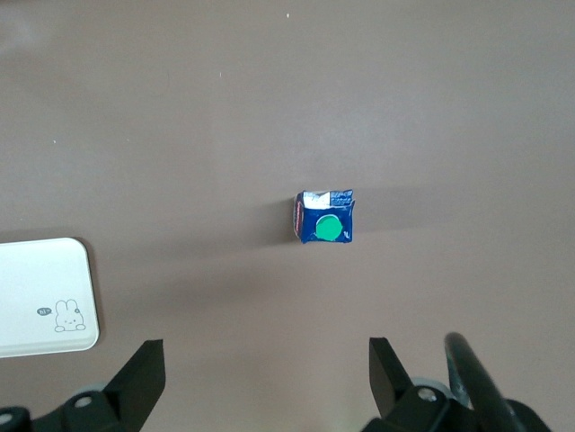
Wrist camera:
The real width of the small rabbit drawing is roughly 4.9 centimetres.
